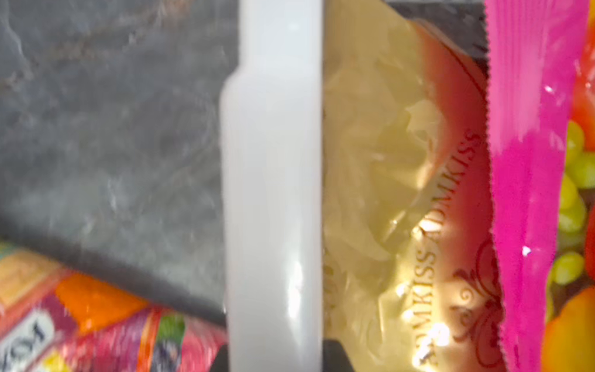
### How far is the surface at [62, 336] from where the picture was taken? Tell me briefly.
I'd say 14.1 centimeters.

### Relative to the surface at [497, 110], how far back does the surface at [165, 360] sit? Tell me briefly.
Around 5.3 centimeters, I think.

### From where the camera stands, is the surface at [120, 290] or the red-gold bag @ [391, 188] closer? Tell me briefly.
The red-gold bag @ [391, 188] is closer.

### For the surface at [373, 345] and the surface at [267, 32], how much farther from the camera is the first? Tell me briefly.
Looks like 4.6 centimeters.

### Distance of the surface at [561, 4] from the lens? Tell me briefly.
10.0 centimeters or so.

